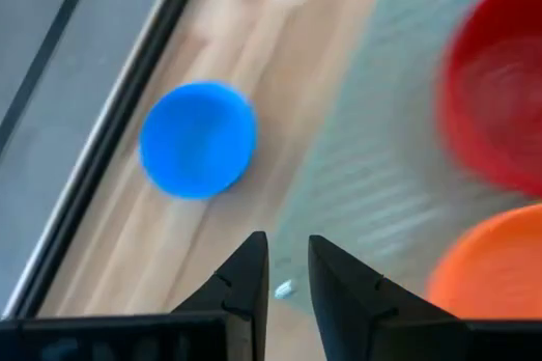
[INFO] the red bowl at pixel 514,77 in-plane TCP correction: right 14.3 cm and up 5.1 cm
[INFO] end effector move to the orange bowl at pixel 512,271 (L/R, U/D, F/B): right 11.0 cm, down 3.6 cm and forward 4.0 cm
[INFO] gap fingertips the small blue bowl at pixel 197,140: 29.5 cm
